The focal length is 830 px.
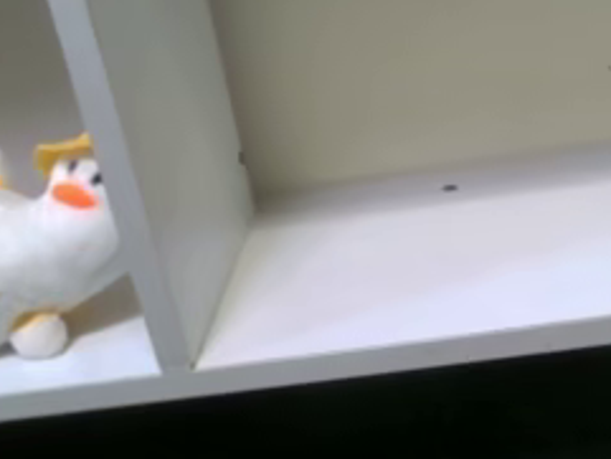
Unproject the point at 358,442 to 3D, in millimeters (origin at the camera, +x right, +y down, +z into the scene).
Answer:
(27, 106, 405)

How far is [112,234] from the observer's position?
0.34m

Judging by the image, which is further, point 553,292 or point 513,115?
point 513,115

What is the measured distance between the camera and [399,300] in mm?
345

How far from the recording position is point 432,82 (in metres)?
0.47

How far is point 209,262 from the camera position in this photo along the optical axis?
1.206 ft

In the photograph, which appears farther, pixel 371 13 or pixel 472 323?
pixel 371 13

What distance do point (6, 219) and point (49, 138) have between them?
0.405ft

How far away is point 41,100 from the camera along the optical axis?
454 millimetres

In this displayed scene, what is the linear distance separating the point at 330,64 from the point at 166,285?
0.20 metres

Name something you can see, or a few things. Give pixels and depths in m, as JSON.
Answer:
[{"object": "divider", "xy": [148, 100], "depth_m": 0.320}]

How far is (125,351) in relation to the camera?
34.5cm

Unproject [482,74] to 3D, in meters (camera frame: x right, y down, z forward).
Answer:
(0.100, -0.086, 0.468)

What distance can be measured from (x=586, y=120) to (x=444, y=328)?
0.22 meters

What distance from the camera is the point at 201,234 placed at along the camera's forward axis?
36.1cm

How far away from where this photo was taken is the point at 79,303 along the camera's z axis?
1.182ft

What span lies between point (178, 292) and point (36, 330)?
72 mm

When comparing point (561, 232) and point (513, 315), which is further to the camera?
point (561, 232)
